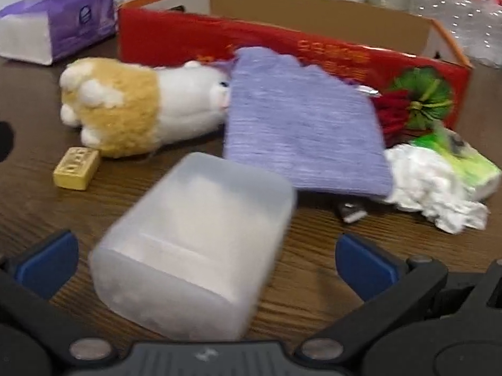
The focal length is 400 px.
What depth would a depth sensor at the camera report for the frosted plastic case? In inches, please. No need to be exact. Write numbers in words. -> six inches
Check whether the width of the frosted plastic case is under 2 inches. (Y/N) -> N
